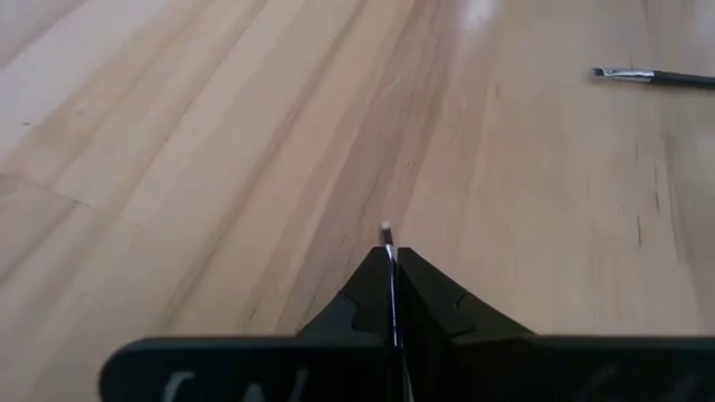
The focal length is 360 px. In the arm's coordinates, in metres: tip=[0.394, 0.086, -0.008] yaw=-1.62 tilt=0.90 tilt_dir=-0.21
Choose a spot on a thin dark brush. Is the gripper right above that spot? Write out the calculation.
Thin dark brush: at (388, 237)
Spot straight below the gripper: (393, 267)
Error right in the image ~ -0.002 m
Error up in the image ~ 0.009 m
Image right, in the arm's axes = (cos(yaw), sin(yaw)) = (cos(-1.62), sin(-1.62)) = (-0.049, -0.999)
Image up, in the arm's axes = (-sin(yaw), cos(yaw)) = (0.999, -0.049)
Move = error right * image right + error up * image up = -0.002 * (-0.049, -0.999) + 0.009 * (0.999, -0.049) = (0.009, 0.002) m
Target = tip + move = (0.394, 0.086) + (0.009, 0.002) = (0.403, 0.088) m
Distance to move = sqrt(0.009**2 + 0.002**2) = 0.009 m
Lined up (within 0.02 m)? 0.009 < 0.02, so yes
